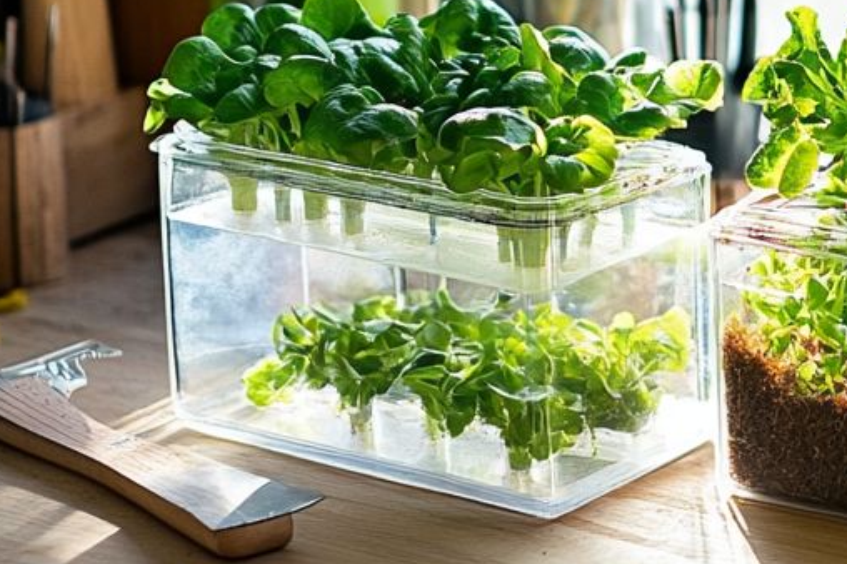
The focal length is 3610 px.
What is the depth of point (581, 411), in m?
1.51
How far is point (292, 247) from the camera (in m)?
1.57
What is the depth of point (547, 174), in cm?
147.3
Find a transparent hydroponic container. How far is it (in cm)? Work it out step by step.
Location: (441, 319)
Edge pixels: (165, 282), (712, 356)
Size in the image = sqrt((712 - 165)^2 + (356 - 282)^2) = 552 px
Real size ≈ 23.4 cm
Distance from the camera = focal length * real size / size in the image = 3610 * 23.4 / 552 = 153.0 cm
